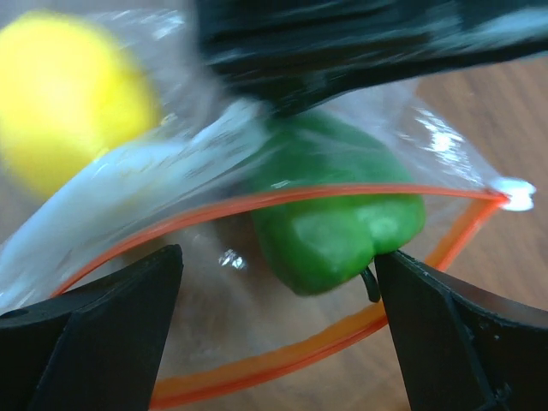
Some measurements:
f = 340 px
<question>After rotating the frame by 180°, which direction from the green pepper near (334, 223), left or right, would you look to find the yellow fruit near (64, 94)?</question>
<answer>right</answer>
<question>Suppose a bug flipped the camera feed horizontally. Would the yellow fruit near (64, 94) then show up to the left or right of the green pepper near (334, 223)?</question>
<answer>right</answer>
